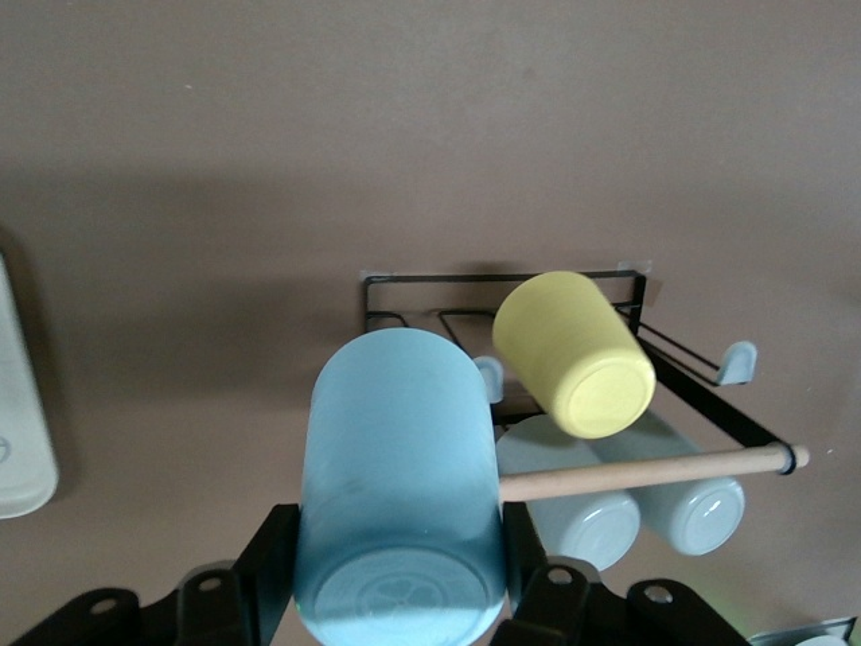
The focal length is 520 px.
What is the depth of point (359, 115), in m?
0.345
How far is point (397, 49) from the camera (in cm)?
33.6
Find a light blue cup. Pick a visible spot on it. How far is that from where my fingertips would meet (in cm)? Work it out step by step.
Where the fingertips would meet: at (402, 525), depth ≈ 16.4 cm
Light blue cup: at (401, 564), depth ≈ 12.4 cm
Forward = object depth - fingertip depth = 12.4 - 16.4 = -4.0 cm
Right of the fingertips ≈ 0.2 cm
Down from the fingertips ≈ -0.6 cm
Distance = √(forward² + right² + down²) = √((-4.0)² + 0.2² + (-0.6)²) = 4.0 cm
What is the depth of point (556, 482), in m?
0.268
